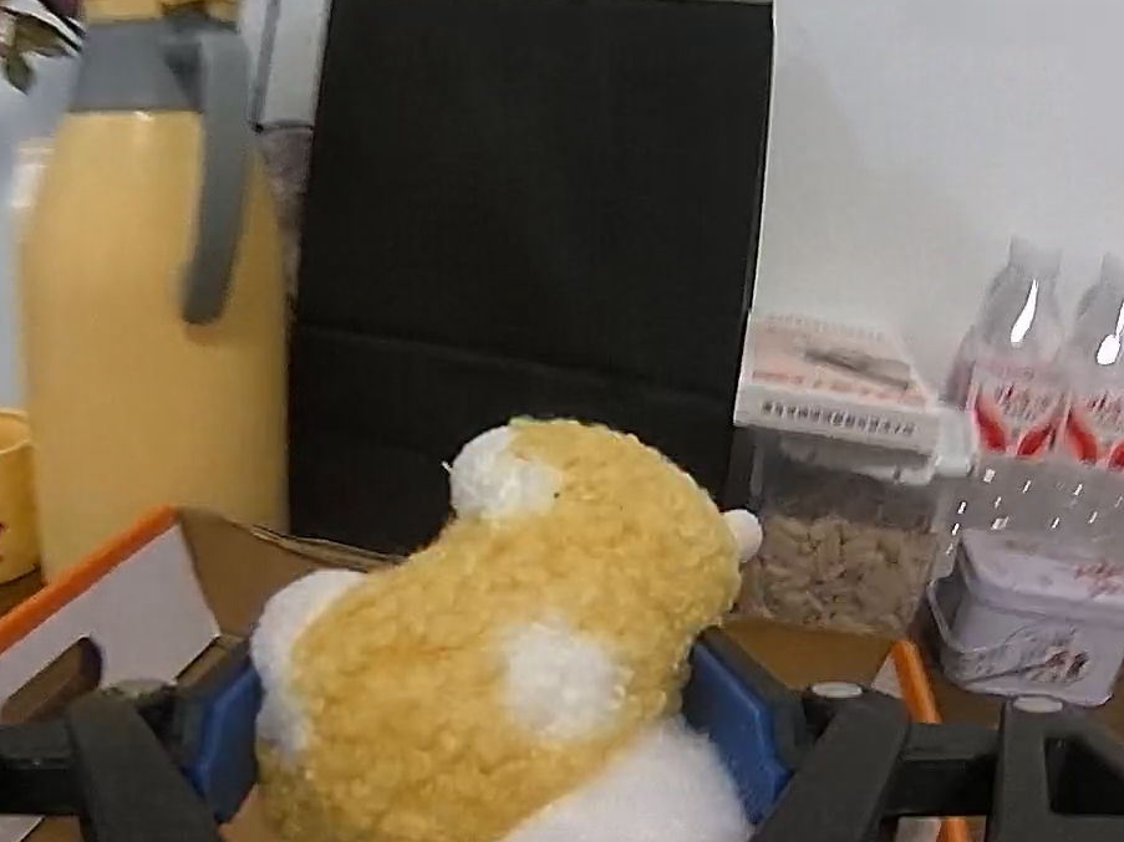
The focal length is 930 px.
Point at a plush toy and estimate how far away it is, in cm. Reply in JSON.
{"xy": [471, 721], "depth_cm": 11.2}
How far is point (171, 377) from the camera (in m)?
0.40
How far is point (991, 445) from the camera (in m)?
0.47
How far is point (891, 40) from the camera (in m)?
0.48
